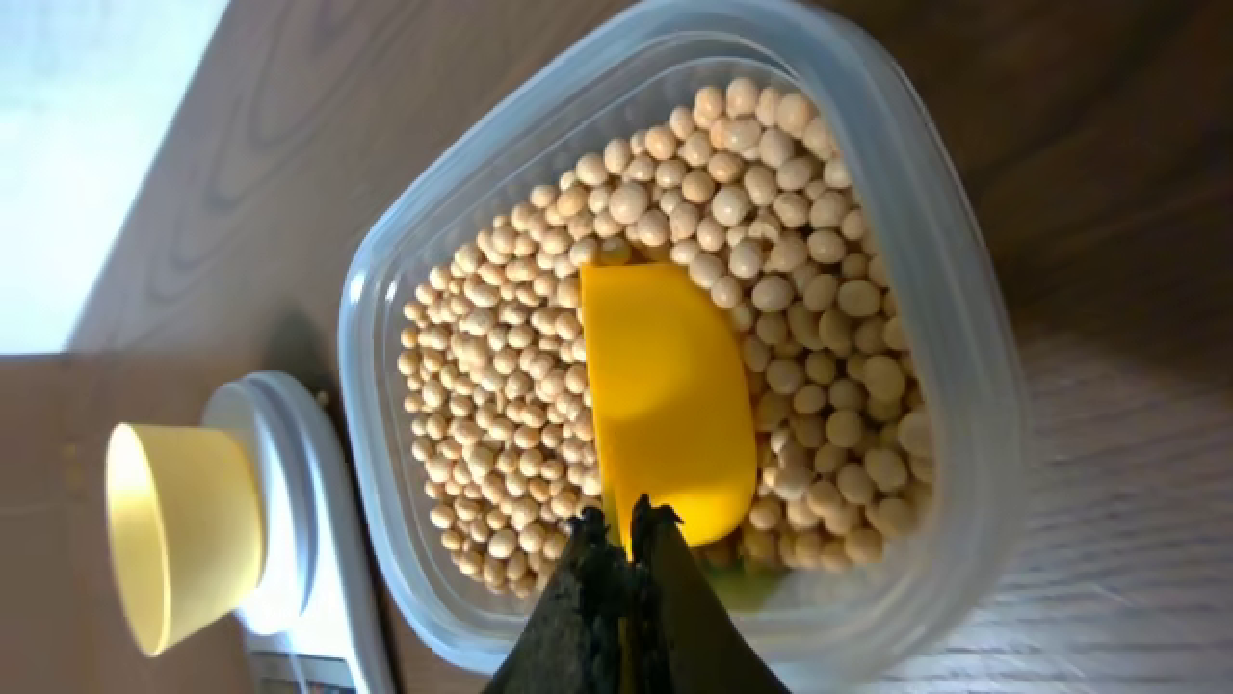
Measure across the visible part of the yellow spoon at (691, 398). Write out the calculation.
Real size ≈ 3.0 cm
Edges: (591, 410), (748, 392)
Size in the image = √((748 − 591)² + (410 − 392)²) = 158 px
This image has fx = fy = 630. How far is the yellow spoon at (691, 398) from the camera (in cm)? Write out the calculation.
Distance from the camera = focal length × real size / size in the image = 630 × 3.0 / 158 = 12.0 cm
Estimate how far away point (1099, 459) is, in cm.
12.6
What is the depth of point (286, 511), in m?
0.31
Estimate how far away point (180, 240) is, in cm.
52.0
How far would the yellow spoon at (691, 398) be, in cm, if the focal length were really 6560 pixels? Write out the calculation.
Distance from the camera = focal length × real size / size in the image = 6560 × 3.0 / 158 = 124.6 cm
